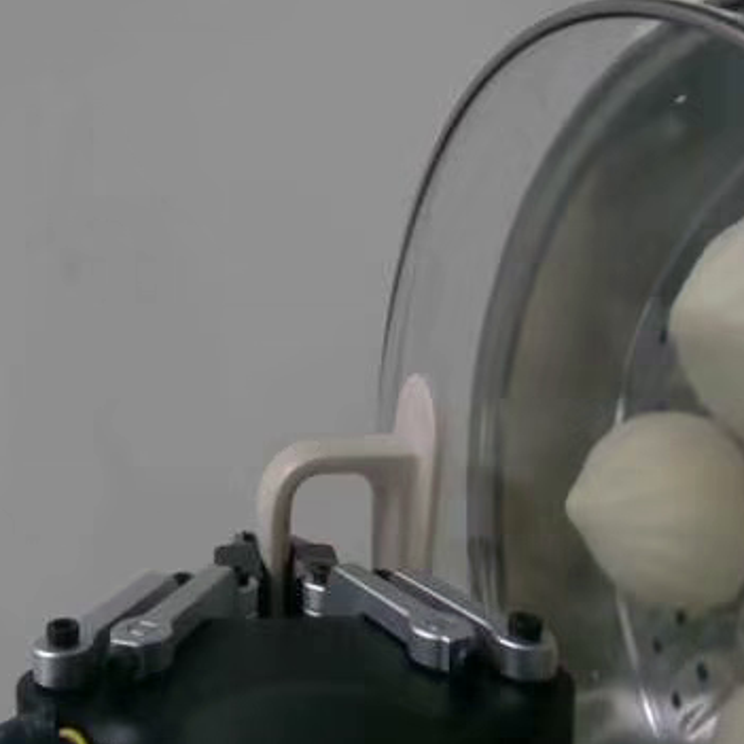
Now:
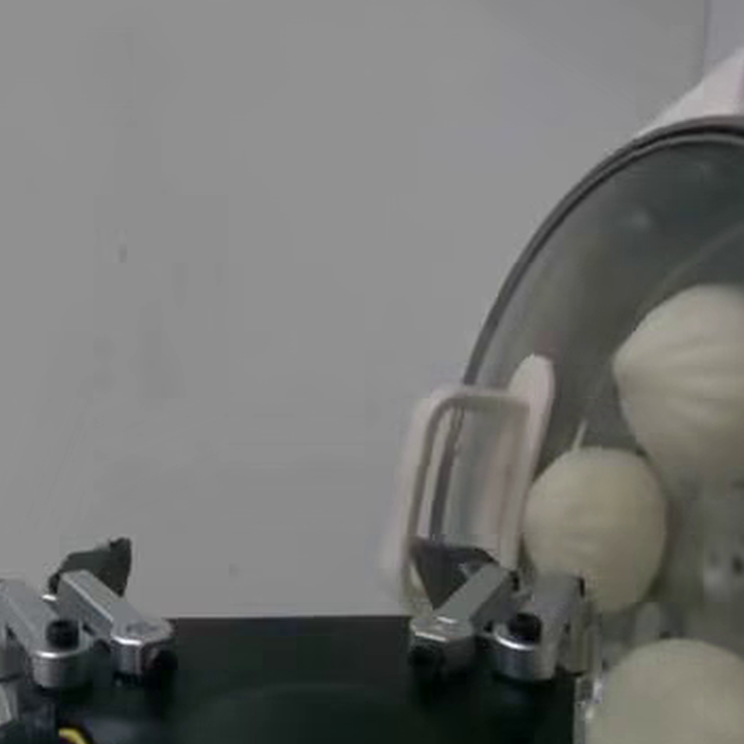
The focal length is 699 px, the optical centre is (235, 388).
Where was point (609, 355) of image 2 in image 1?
[649, 297]
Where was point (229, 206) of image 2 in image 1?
[181, 179]
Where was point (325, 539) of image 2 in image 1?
[348, 533]
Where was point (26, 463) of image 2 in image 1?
[6, 505]
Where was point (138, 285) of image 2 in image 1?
[94, 286]
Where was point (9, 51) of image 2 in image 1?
out of view
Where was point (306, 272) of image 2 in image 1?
[279, 239]
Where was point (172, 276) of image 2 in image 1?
[130, 270]
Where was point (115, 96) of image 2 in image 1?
[31, 76]
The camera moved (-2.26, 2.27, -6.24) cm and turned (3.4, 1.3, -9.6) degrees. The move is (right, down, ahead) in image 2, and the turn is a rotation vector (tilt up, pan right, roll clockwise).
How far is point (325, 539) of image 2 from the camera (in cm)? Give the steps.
Same point in image 1: (348, 533)
Lens distortion: small
With the camera's turn undone = (348, 533) rotated by (-3.4, -1.3, 9.6) degrees = (304, 592)
Parallax in y = 592 − 539 = 53 px
Pixels from centre = 592 − 388 = 204 px
Depth = (focal length × move down − pixels from centre × move ahead) ÷ parallax = (699 × 2.27 − 204 × (-6.24)) ÷ 53 = (1586.73 − (-1272.96)) ÷ 53 = 2859.69 ÷ 53 = 54.0 cm
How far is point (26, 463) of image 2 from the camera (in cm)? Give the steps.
Same point in image 1: (6, 505)
Lens distortion: small
With the camera's turn undone = (6, 505) rotated by (-3.4, -1.3, 9.6) degrees = (-34, 507)
Parallax in x = -34 − 26 = -60 px
Pixels from centre = -34 − 235 = -269 px
Depth = (focal length × move right − pixels from centre × move ahead) ÷ parallax = (699 × (-2.26) − (-269) × (-6.24)) ÷ (-60) = (-1579.74 − 1678.56) ÷ (-60) = -3258.3 ÷ (-60) = 54.3 cm
